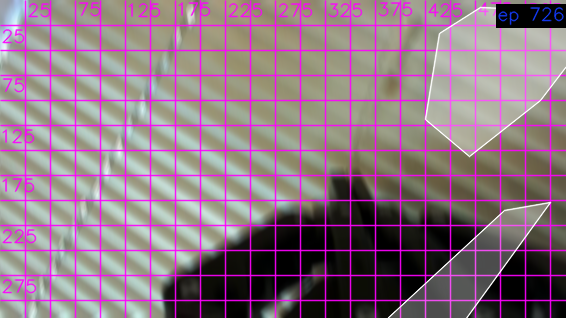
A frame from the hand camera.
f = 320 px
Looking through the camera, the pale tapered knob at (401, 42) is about 205 mm away.
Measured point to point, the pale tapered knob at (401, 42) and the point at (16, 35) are 295 mm apart.
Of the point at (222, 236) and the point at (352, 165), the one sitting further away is the point at (222, 236).
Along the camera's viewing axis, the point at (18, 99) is 263 mm out.
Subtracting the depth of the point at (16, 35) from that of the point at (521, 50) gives -69 mm.
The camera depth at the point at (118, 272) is 250 mm.
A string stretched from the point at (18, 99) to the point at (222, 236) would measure 202 mm.
